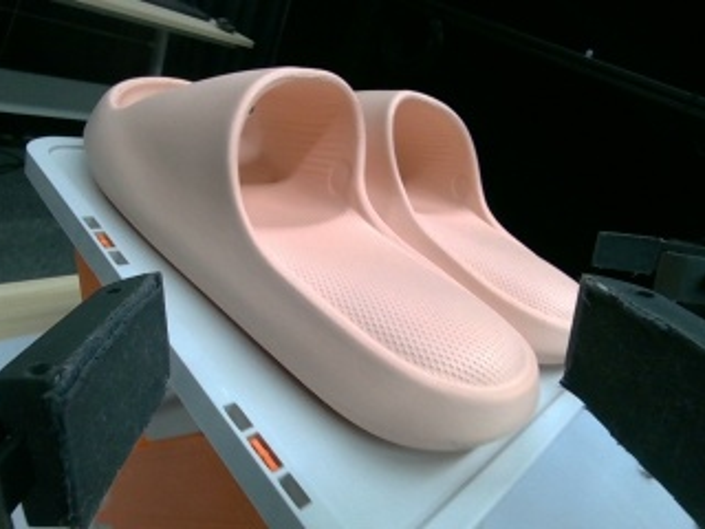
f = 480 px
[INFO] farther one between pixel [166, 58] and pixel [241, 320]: Pixel [166, 58].
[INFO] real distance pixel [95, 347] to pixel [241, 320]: 0.098 m.
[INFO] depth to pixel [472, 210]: 0.300 m.
